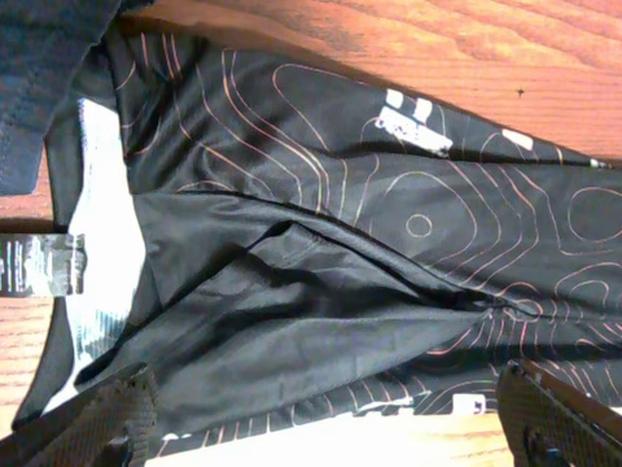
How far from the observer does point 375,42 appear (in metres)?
0.233

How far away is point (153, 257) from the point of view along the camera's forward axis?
0.713 feet

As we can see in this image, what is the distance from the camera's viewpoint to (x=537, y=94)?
26.5 cm

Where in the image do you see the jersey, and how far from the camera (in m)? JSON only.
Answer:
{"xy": [429, 234], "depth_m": 0.248}

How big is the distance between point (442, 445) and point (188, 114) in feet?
0.876

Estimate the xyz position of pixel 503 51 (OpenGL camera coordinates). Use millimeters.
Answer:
(119, 113, -254)

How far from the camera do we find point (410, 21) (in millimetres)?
236

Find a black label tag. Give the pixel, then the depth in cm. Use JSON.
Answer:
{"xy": [14, 262], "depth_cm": 19.7}

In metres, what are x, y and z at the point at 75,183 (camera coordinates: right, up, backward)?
(-0.112, 0.024, -0.204)

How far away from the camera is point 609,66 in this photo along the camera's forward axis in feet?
0.909

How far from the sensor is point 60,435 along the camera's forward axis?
0.065 metres

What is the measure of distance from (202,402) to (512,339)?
0.677 feet

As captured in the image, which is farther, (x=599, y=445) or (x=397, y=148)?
(x=397, y=148)

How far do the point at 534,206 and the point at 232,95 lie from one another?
195 mm

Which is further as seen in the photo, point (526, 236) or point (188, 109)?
point (526, 236)

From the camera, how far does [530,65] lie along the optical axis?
0.261 metres

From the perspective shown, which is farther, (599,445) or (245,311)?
(245,311)

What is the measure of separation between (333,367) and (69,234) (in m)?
0.151

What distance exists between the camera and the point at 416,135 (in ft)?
0.768
